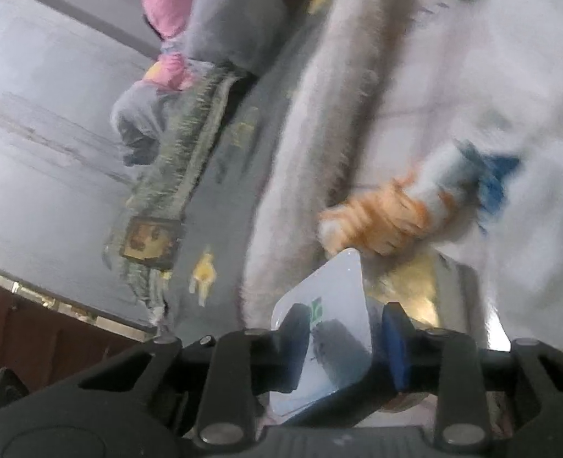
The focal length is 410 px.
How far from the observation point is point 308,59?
0.469 metres

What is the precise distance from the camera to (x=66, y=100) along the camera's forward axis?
8.316 feet

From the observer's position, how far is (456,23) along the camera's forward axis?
0.325 m

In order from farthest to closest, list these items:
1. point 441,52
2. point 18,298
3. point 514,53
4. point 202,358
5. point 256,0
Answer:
point 18,298
point 256,0
point 441,52
point 514,53
point 202,358

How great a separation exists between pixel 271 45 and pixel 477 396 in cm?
69.3

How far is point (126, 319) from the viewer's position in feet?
8.745

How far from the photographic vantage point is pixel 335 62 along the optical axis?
0.380 m

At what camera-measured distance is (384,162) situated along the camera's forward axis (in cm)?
33.7

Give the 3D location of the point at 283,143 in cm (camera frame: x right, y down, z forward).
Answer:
(0.1, -8.0, 38.1)

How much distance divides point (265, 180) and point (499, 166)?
0.742 feet

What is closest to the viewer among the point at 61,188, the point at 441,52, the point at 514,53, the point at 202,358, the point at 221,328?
the point at 202,358

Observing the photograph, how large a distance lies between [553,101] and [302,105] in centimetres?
29.2

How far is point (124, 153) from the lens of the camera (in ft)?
4.060

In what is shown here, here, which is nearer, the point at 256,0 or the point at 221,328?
the point at 221,328

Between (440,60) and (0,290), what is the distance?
2575 mm

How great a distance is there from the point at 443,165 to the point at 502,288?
10.7 cm

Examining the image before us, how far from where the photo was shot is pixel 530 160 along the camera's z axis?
0.465 ft

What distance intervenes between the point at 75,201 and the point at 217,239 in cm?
253.8

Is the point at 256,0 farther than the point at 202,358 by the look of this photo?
Yes

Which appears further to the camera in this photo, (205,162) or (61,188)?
(61,188)

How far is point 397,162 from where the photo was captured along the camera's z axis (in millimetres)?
326

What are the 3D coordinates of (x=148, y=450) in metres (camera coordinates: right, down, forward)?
(-0.021, 0.033, 0.054)

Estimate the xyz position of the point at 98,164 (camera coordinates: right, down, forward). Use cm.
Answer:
(-128.5, -43.0, 264.5)
